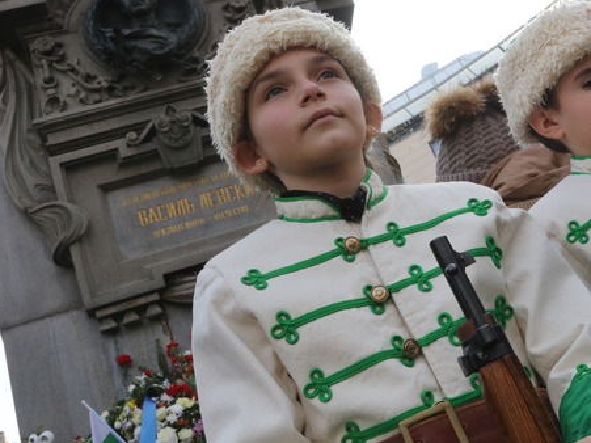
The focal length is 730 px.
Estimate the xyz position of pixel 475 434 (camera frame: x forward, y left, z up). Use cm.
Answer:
(152, -38, -45)

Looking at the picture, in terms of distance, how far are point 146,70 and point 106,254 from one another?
5.34 ft

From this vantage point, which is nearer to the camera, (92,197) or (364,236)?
(364,236)

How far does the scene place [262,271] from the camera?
1796mm

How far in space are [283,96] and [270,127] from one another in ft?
0.32

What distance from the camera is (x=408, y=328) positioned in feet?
5.46

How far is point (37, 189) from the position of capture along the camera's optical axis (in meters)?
5.96

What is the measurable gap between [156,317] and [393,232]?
396 cm

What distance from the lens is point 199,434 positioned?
3687 mm

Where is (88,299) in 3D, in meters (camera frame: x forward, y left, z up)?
(5.47, 1.49, -0.56)

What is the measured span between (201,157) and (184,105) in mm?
561

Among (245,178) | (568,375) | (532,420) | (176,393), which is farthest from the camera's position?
(176,393)

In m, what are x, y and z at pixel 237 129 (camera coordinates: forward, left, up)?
(2.09, 0.16, 0.26)

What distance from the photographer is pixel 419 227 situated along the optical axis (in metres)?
1.81

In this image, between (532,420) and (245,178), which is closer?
(532,420)

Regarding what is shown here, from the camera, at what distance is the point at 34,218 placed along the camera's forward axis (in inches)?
227

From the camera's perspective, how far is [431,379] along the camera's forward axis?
1604mm

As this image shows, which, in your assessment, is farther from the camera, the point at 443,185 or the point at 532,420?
the point at 443,185

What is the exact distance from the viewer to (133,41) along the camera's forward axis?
6.12 metres

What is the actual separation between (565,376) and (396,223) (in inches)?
21.6

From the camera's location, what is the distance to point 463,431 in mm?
1514

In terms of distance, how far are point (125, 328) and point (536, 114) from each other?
3.90 metres

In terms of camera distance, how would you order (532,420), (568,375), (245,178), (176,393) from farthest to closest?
(176,393) → (245,178) → (568,375) → (532,420)
